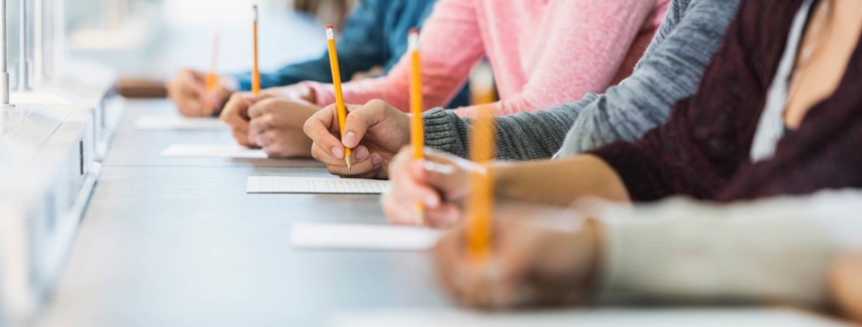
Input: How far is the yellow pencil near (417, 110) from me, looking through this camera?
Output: 1.38 m.
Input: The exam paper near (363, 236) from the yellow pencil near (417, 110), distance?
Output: 0.13 m.
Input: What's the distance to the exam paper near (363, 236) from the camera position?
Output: 1.41 m.
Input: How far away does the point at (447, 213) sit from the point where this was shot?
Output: 1.41 m.
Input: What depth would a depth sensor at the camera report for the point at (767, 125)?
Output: 1.44 m.
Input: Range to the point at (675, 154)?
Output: 1.50 m.
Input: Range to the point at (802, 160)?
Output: 1.32 m.
